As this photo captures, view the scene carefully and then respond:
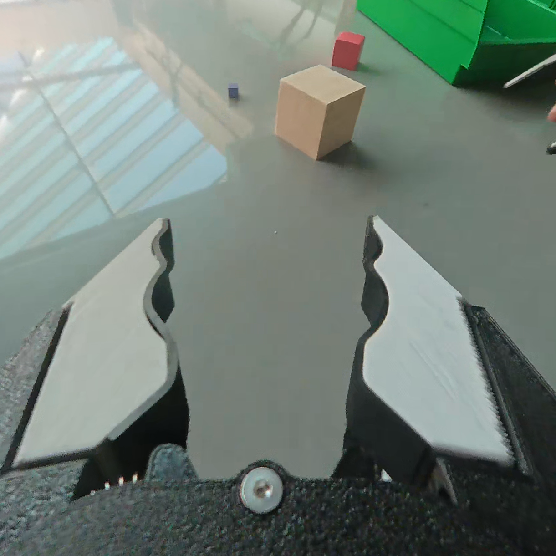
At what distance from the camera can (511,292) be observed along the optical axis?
0.244m

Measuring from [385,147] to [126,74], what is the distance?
0.906 feet

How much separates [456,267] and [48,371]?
0.805 feet

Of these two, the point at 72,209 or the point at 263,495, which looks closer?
the point at 263,495

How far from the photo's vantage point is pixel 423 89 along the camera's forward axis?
0.412 meters

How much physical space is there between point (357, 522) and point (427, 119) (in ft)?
1.317

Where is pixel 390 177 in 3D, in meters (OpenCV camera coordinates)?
(0.095, -0.086, 0.306)

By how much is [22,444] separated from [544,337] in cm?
26.0

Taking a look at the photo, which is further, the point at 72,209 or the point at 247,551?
the point at 72,209

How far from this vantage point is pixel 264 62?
417mm

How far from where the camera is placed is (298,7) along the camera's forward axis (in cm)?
54.2

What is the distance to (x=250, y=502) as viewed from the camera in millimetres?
53

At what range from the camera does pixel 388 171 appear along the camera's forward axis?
311 mm

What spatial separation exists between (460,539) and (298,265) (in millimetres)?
196

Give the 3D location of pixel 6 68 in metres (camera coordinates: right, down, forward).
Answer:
(-0.275, -0.213, 0.355)

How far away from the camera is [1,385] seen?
71 millimetres

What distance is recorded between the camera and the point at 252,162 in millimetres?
302

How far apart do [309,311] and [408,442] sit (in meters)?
0.154

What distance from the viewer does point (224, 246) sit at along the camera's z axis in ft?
0.800

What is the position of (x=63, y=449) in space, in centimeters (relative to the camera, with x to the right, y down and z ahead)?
(-3.6, 2.8, 6.2)
